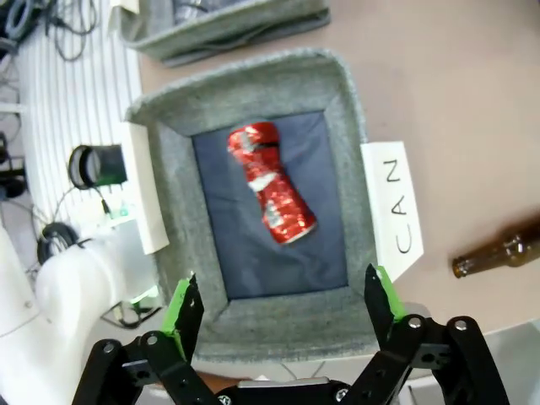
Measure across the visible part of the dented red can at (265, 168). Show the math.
Real span ≈ 13.7 cm
Edge pixels: (246, 125), (296, 239)
Span in pixels = √((296 − 246)² + (239 − 125)²) = 124 px
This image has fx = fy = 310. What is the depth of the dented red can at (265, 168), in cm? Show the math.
Distance from the camera = focal length × real span ÷ span in pixels = 310 × 13.7 ÷ 124 = 34.2 cm
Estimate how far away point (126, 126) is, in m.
0.279
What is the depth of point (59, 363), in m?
0.273
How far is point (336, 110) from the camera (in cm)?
31.6
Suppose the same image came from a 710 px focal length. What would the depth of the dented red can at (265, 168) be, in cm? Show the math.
Distance from the camera = focal length × real span ÷ span in pixels = 710 × 13.7 ÷ 124 = 78.4 cm
